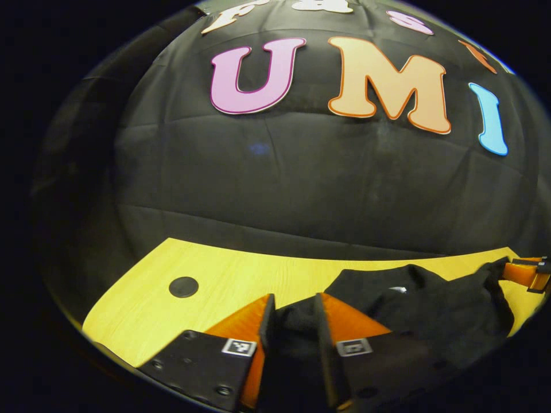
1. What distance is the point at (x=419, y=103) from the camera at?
264 millimetres
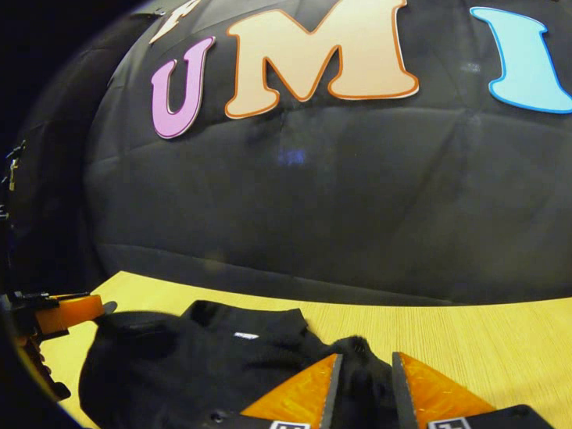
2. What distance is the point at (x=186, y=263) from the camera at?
621 millimetres
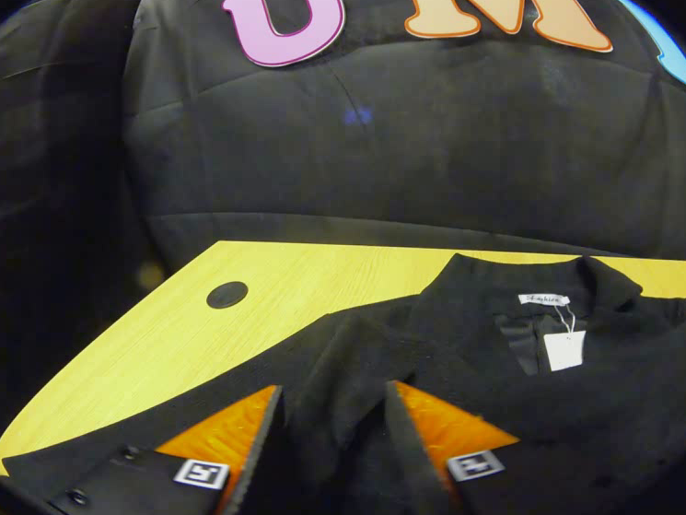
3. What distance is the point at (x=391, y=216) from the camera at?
514 millimetres
